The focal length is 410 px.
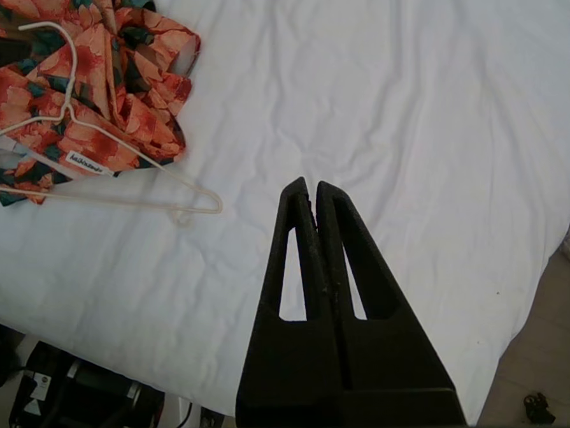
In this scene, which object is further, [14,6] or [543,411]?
[543,411]

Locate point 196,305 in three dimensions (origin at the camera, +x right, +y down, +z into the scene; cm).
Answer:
(-12.8, 13.0, 59.1)

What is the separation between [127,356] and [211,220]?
0.785 ft

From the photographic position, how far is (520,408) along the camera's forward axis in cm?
122.4

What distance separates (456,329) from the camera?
1.949 ft

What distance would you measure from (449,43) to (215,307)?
50.0 centimetres

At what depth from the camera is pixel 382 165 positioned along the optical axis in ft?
1.91

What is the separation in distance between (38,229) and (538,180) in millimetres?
719

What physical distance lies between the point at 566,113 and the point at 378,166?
28.0 cm

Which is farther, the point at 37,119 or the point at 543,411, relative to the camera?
the point at 543,411

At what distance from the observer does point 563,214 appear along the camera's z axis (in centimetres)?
59.0

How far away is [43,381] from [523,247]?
44.10 inches

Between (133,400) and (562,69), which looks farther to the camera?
(133,400)

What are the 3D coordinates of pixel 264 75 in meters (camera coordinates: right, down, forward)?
(-0.030, -0.195, 0.576)

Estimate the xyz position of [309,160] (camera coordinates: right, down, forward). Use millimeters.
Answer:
(33, -76, 583)

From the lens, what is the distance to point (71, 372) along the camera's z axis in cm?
103.8

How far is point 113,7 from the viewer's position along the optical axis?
0.53 metres

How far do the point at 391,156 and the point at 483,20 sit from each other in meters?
0.23

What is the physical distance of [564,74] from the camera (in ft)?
1.89

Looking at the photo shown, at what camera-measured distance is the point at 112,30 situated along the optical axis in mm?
530

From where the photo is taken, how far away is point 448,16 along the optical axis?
0.57 metres
